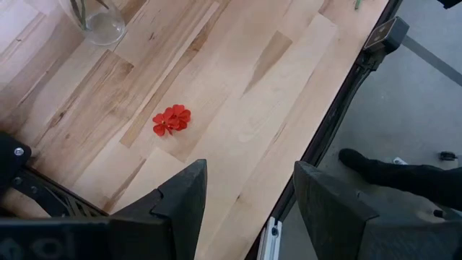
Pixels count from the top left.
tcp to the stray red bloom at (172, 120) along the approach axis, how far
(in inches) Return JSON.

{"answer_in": 8.0}

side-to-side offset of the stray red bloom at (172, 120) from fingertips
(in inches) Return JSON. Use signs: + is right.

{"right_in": -3.6}

